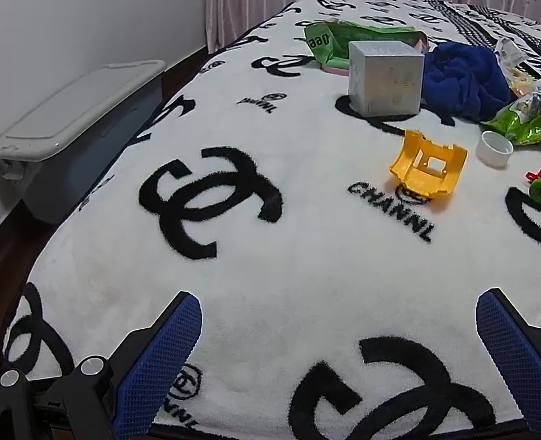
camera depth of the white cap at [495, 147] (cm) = 25
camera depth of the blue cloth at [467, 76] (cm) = 28
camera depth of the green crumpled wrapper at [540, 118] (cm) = 25
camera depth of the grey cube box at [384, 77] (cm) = 28
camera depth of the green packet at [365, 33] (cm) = 39
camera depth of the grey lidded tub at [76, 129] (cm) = 85
